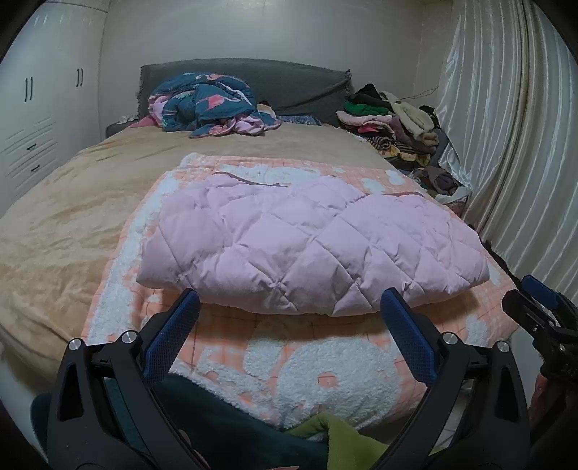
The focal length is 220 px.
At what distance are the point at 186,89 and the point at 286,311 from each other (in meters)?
1.645

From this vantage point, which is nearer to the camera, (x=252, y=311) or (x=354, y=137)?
(x=252, y=311)

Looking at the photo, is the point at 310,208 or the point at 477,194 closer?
the point at 310,208

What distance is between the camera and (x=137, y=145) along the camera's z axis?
94.0 cm

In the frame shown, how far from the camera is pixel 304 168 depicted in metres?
0.754

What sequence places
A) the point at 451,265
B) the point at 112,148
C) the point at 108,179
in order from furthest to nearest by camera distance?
1. the point at 112,148
2. the point at 108,179
3. the point at 451,265

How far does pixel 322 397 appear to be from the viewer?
0.217 m

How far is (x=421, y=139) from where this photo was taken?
154.6 cm

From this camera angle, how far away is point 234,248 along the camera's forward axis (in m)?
0.250

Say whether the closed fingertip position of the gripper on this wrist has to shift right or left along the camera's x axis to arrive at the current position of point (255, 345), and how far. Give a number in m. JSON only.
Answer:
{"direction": "left", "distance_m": 0.043}

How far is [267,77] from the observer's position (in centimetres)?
174.3

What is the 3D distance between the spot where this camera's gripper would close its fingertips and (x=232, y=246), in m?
0.140

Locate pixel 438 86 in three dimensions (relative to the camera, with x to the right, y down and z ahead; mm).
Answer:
(1535, -1474, 1529)

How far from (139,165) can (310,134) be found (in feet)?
3.688

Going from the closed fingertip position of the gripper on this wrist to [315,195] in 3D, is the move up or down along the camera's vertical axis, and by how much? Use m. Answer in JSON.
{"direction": "up", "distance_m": 0.093}

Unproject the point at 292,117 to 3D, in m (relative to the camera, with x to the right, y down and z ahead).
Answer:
(0.027, -1.051, 1.875)

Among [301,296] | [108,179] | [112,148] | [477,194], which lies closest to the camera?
[301,296]

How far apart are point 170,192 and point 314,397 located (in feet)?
1.817

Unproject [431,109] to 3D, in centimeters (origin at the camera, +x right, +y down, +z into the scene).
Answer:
(144.5, -123.3, 166.9)

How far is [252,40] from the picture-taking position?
5.301 feet

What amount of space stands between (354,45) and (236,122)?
5.892 ft

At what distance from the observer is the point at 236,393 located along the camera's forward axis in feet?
0.681

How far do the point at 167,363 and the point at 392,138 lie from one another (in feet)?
6.744

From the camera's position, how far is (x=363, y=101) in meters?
1.677

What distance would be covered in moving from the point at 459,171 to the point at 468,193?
1.058 ft

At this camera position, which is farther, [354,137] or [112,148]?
[354,137]

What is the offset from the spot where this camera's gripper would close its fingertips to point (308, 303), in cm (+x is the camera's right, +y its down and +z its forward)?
(2.3, 5.0, 11.8)
